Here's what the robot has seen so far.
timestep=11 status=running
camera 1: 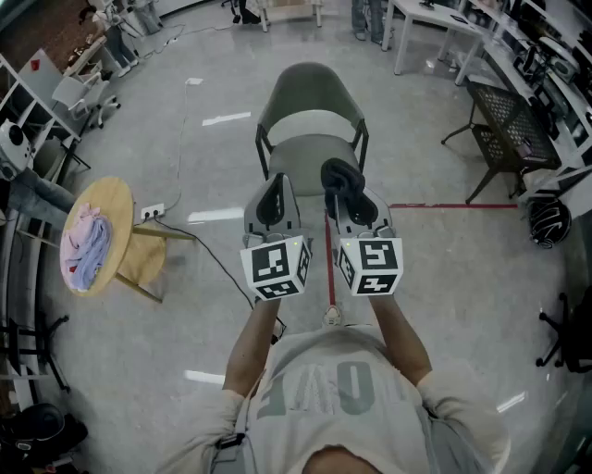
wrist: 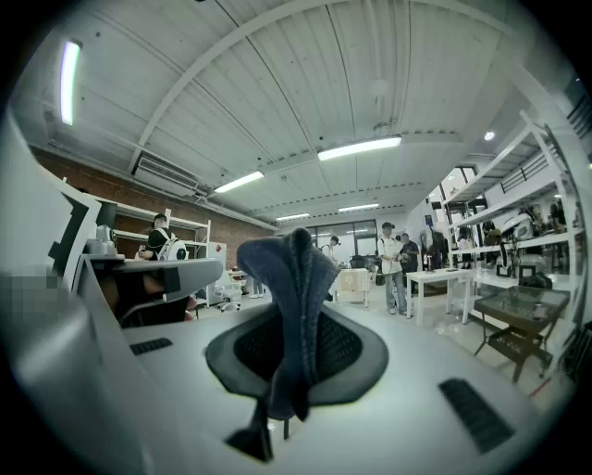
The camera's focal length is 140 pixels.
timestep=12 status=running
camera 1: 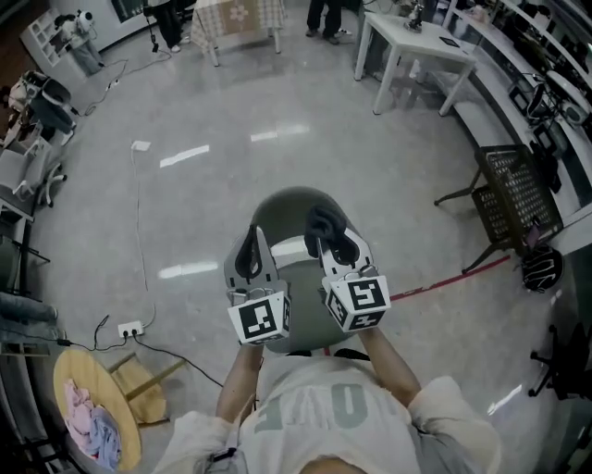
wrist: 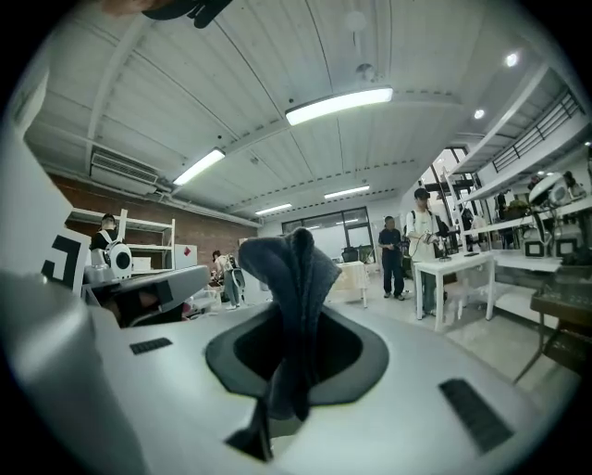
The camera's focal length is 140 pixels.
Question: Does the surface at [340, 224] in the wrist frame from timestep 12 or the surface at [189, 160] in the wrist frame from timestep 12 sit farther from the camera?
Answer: the surface at [340, 224] in the wrist frame from timestep 12

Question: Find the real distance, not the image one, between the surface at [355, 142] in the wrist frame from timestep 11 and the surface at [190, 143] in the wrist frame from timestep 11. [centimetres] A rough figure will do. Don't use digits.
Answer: two hundred forty-seven centimetres

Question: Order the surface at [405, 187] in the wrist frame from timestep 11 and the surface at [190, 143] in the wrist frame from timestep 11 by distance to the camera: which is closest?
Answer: the surface at [190, 143] in the wrist frame from timestep 11

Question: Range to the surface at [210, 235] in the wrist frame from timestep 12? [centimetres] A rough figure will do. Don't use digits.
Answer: three hundred seventy-seven centimetres

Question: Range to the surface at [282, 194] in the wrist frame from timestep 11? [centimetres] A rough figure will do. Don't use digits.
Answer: three hundred eighty-two centimetres

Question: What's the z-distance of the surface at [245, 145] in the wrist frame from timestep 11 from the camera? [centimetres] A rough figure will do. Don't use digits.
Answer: one hundred ninety-five centimetres

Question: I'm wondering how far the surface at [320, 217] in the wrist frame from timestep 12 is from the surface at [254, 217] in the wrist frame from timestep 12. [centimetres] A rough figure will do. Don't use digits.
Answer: two hundred fifty-four centimetres

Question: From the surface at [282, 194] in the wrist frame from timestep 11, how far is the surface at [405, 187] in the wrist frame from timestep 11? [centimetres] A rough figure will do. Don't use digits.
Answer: three hundred forty-three centimetres

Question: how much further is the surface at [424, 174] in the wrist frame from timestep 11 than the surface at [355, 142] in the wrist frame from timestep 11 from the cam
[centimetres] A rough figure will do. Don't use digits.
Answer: one hundred three centimetres

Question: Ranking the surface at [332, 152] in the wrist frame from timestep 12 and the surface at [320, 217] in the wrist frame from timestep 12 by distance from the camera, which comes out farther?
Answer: the surface at [320, 217] in the wrist frame from timestep 12

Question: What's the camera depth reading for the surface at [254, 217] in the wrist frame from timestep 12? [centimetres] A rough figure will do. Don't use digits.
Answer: five hundred thirty-five centimetres

